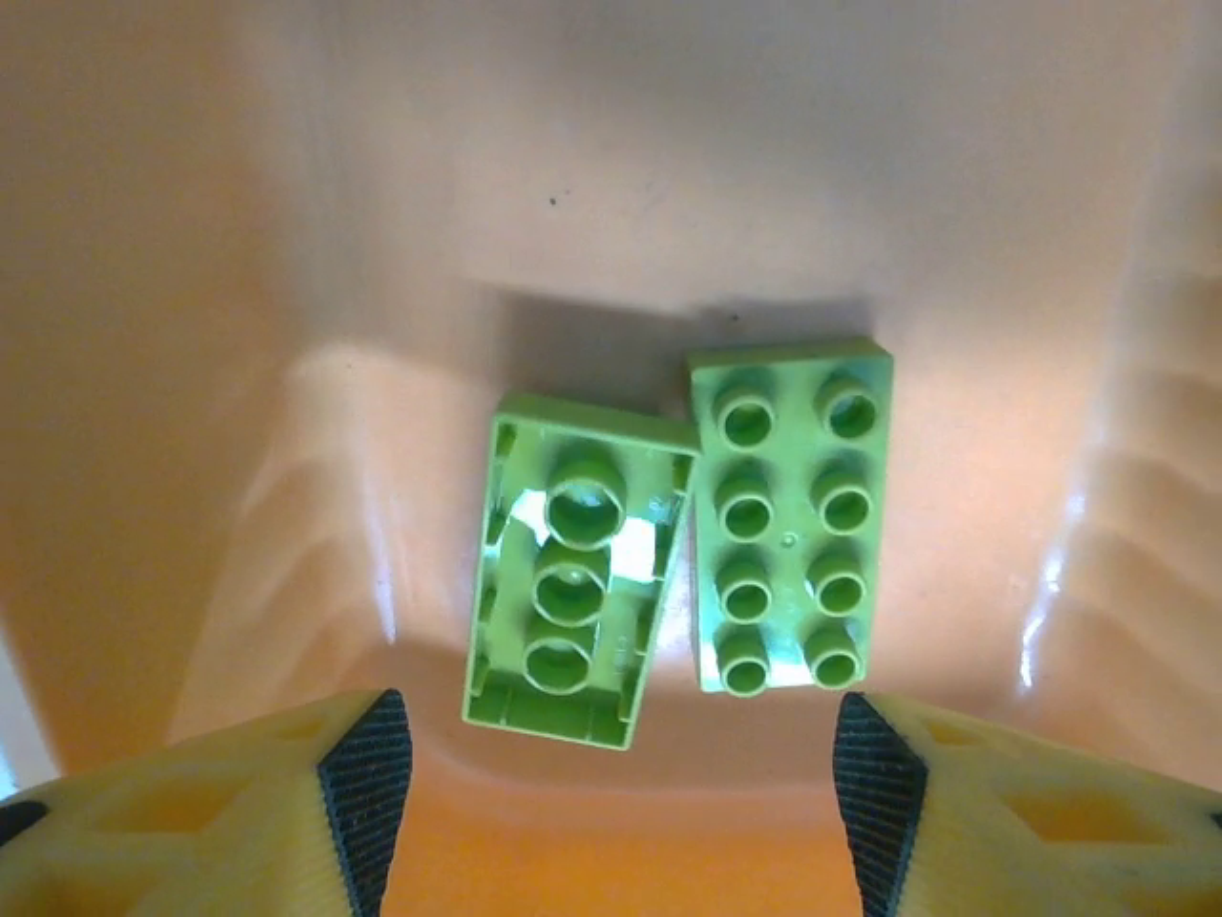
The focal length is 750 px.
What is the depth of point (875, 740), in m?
0.080
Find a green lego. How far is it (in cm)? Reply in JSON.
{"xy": [587, 482], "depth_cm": 11.6}
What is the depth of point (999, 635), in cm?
14.5
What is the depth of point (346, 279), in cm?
11.6
